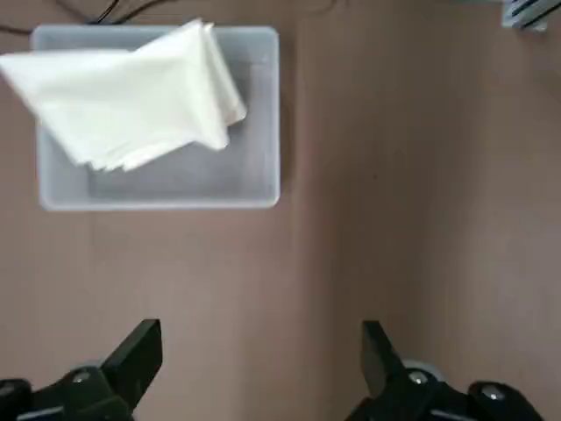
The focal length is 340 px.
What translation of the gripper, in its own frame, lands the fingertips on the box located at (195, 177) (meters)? 0.143 to the left, 0.061 up, 0.422 forward
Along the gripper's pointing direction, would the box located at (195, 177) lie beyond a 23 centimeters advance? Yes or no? Yes
